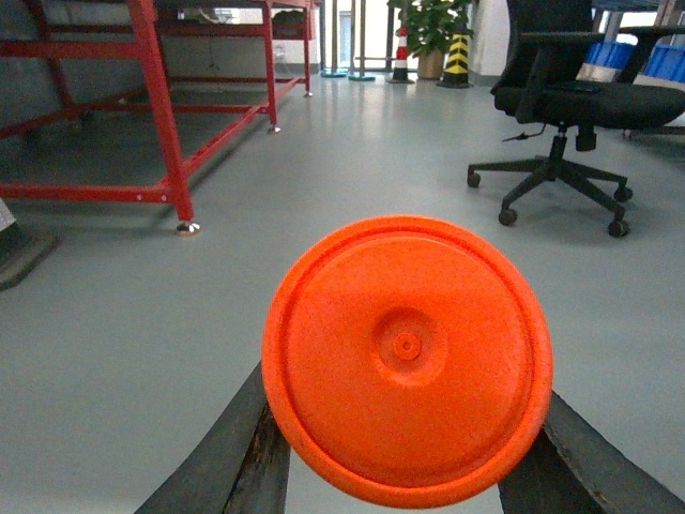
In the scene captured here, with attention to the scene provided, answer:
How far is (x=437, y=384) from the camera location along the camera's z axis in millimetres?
66

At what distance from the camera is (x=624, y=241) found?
1441 mm

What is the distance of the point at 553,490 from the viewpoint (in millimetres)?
67

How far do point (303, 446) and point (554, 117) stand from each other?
1539 millimetres

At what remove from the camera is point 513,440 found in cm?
6.4

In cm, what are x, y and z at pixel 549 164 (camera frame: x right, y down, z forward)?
(74.8, -38.7, 162.1)

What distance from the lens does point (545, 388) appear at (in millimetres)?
65

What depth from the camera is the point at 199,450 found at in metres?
0.067

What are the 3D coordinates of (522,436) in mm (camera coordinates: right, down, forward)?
(26, 25, 64)

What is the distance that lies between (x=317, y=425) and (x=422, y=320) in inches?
0.89

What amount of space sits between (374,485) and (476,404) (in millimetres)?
20

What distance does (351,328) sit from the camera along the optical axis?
0.068 m

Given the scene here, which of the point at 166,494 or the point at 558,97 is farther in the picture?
the point at 558,97

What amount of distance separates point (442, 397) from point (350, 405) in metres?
0.014

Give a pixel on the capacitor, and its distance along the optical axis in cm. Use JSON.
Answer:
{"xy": [407, 359], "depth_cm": 6.7}

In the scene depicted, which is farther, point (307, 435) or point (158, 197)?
point (158, 197)

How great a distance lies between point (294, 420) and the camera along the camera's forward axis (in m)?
0.065

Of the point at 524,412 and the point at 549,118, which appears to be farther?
the point at 549,118
